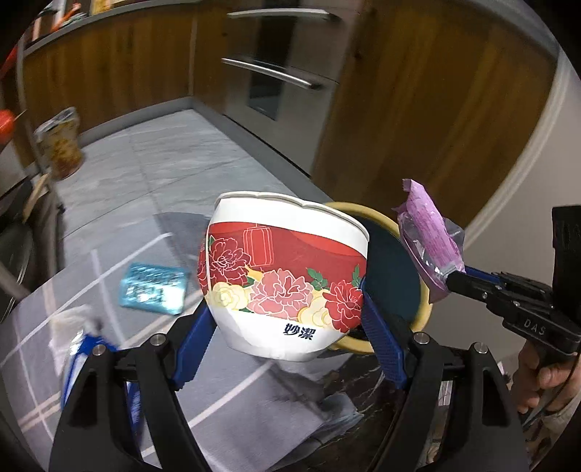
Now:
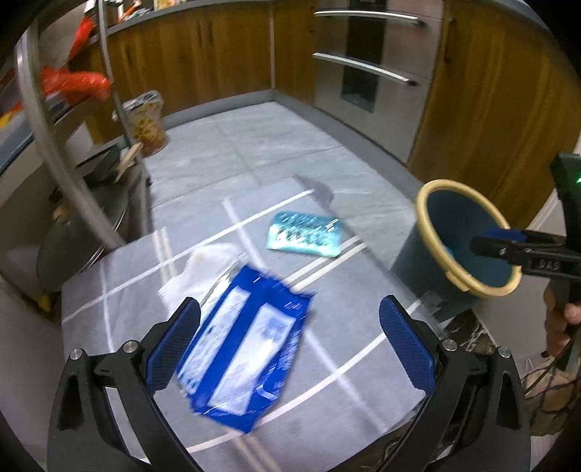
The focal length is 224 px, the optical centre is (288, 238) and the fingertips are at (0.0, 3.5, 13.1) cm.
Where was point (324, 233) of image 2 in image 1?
[167, 288]
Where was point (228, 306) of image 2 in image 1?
[79, 370]
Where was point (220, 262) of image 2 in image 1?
[74, 326]
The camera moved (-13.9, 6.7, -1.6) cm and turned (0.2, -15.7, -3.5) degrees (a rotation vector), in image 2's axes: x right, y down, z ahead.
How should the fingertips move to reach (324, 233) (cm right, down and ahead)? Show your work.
Same point in image 1: (167, 288)
Lens distortion: too large to triangulate
Estimated depth: about 31.3 cm
Right of the camera = (x - centre x) * depth / focal length = (324 - 288) * 31.3 / 224 = 5.0 cm
Down from the camera = (y - centre y) * depth / focal length = (233 - 238) * 31.3 / 224 = -0.7 cm
From the fingertips = (right, down, depth) - fingertips = (5.0, -0.7, 31.3) - (0.0, 3.5, 13.1) = (5.0, -4.2, 18.2) cm
Between the fingers? no
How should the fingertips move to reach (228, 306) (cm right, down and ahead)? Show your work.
Same point in image 1: (79, 370)
Lens distortion: too large to triangulate
Estimated depth: about 20.1 cm
Right of the camera: about -5.6 cm
Down from the camera: about 6.5 cm
From the fingertips = (right, down, depth) - fingertips = (-5.6, 6.5, 20.1) - (0.0, 3.5, 13.1) = (-5.6, 3.0, 7.0) cm
Between the fingers? no
